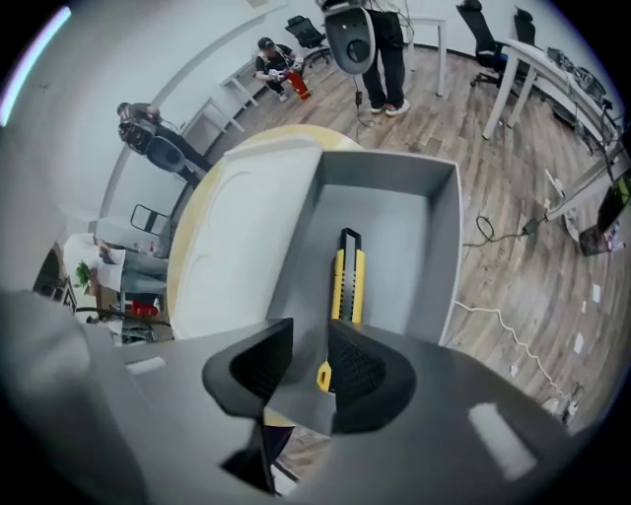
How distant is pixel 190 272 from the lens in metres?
0.15

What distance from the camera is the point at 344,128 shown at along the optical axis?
1057 mm

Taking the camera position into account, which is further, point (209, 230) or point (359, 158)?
point (209, 230)

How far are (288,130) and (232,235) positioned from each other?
244 mm

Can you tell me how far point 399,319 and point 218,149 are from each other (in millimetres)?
2967

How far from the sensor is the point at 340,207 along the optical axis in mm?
157

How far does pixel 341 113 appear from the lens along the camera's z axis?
110.7 centimetres

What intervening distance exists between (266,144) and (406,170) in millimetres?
132

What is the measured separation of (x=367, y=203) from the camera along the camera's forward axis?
0.488 feet

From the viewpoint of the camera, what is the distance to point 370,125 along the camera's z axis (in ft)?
3.19

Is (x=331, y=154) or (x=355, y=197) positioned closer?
(x=331, y=154)

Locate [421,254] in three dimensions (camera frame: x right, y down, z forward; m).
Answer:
(0.102, 0.008, 0.122)

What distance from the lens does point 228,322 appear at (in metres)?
0.11

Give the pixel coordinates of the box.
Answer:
(439, 238)

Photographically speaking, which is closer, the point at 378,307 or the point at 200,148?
the point at 378,307

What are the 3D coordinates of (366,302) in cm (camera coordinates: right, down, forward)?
(5.0, 5.2, 12.9)

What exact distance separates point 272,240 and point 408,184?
0.445 ft

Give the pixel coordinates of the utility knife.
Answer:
(347, 281)

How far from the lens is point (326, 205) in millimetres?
162
